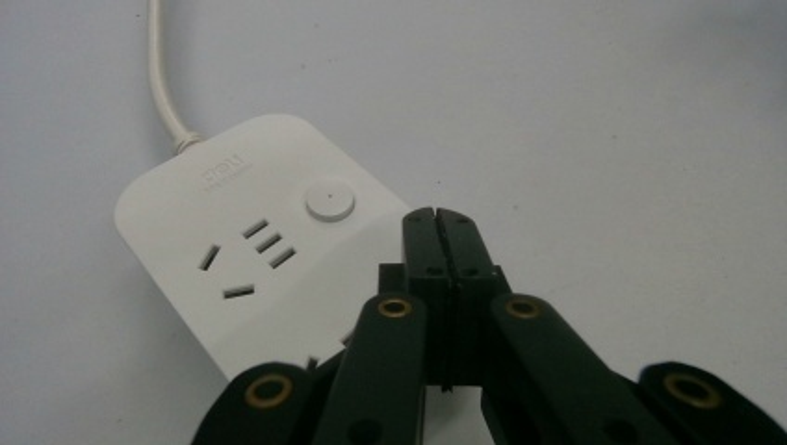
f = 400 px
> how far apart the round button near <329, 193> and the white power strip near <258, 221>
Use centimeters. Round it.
2
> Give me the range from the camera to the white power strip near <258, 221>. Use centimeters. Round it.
12
